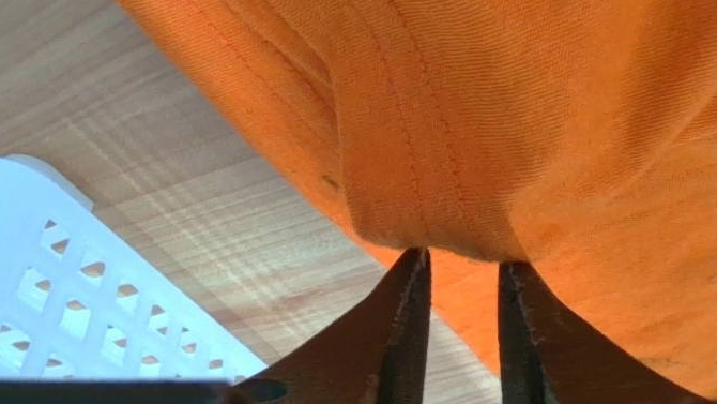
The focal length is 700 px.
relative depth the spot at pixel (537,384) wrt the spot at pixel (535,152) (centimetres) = -4.5
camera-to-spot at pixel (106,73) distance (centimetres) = 15.0
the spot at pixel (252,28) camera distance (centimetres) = 13.4
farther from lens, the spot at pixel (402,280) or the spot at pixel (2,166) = spot at pixel (2,166)
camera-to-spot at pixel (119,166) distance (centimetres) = 16.9
